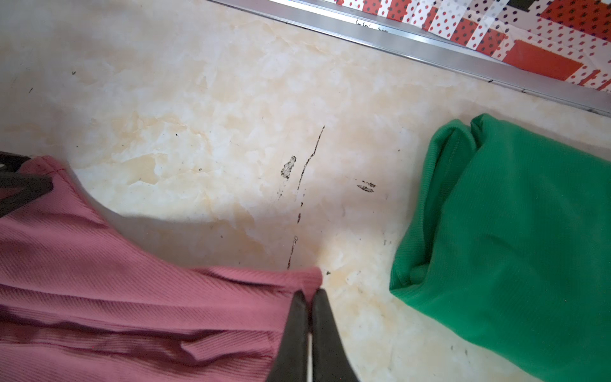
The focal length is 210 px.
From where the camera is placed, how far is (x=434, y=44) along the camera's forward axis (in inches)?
9.96

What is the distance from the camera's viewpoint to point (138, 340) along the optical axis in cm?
16.3

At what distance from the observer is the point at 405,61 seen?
0.742ft

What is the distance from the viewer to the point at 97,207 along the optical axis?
0.204m

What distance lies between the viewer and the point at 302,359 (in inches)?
2.38

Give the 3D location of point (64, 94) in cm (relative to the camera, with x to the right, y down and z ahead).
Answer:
(-26.6, -9.3, 23.2)

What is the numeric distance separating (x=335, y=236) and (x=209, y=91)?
191 mm

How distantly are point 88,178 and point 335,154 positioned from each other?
24.4cm

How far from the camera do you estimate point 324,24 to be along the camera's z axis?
0.251 meters

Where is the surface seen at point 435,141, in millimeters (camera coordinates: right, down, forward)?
(105, -35, 179)

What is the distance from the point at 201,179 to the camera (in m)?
0.207

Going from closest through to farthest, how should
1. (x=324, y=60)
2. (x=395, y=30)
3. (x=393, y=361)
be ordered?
(x=393, y=361) → (x=324, y=60) → (x=395, y=30)

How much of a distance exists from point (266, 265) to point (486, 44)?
323 mm

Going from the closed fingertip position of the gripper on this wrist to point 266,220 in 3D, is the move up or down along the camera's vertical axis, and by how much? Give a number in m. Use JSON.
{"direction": "up", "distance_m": 0.021}

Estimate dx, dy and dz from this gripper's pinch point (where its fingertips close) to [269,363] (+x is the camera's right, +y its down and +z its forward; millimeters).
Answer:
(-29, 73, 65)

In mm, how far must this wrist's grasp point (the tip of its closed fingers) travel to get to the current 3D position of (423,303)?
101

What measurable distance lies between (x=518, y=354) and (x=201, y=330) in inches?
8.75

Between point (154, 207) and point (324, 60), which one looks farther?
point (324, 60)

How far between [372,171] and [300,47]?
0.491 feet

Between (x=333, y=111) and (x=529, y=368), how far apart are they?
23.6 cm

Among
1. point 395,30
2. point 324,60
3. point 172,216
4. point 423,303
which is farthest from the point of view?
point 395,30

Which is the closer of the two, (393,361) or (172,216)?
(393,361)

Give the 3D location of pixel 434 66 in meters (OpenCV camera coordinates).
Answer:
(0.134, -0.119, 0.228)

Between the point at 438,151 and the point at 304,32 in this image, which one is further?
the point at 304,32

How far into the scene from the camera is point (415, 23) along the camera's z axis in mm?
254

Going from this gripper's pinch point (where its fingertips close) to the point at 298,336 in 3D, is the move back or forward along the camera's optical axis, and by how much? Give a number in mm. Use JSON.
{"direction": "back", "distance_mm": 26}

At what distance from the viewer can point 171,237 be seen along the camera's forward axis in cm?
19.6
